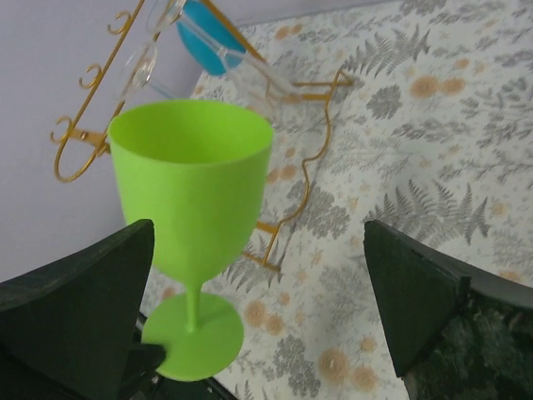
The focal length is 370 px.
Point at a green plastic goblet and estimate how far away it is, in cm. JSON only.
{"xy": [161, 142], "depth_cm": 21.9}
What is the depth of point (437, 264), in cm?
9.2
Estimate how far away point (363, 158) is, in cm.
56.4
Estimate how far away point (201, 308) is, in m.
0.279
